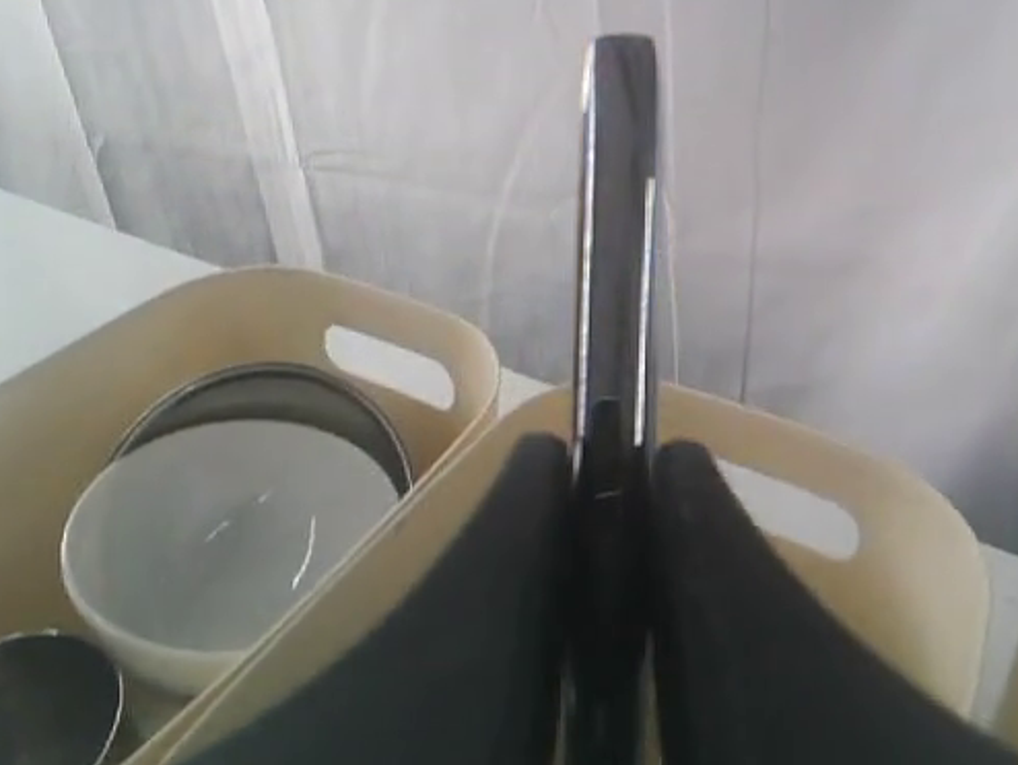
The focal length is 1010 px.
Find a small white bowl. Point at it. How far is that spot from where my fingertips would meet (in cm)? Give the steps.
Where the fingertips would meet: at (604, 508), depth: about 12.0 cm
Small white bowl: at (202, 535), depth: about 37.8 cm
Forward = object depth - fingertip depth = 37.8 - 12.0 = 25.8 cm
Right of the fingertips: about -14.9 cm
Down from the fingertips: about 7.8 cm
Distance = sqrt(forward^2 + right^2 + down^2) = sqrt(25.8^2 + (-14.9)^2 + 7.8^2) = 30.8 cm
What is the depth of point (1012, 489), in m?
0.564
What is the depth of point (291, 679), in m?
0.290
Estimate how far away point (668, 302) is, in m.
0.647
